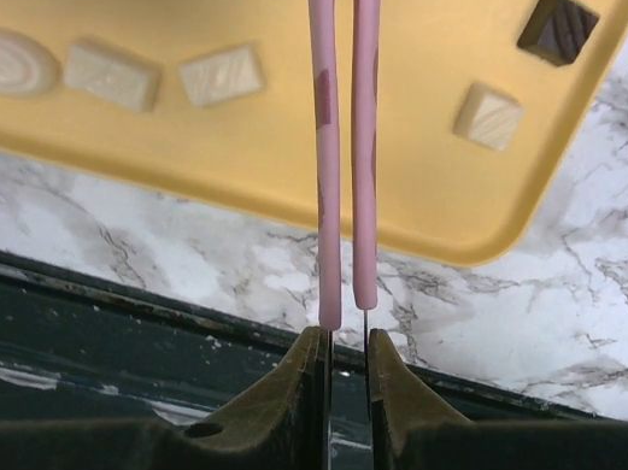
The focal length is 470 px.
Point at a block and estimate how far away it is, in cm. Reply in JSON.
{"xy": [100, 70], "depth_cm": 20.4}
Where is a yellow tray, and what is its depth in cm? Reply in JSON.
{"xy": [456, 200], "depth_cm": 26.7}
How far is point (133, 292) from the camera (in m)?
0.285
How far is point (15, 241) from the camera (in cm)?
25.6
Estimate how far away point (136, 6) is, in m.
0.206
